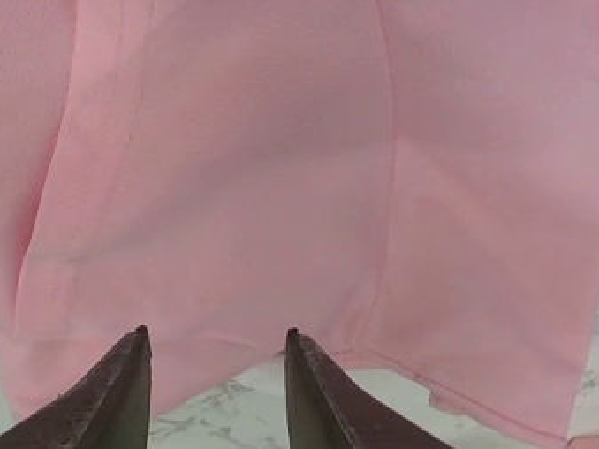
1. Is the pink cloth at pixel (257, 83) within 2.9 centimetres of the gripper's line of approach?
yes
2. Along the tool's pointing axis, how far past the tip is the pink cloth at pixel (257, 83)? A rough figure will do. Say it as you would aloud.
eight centimetres
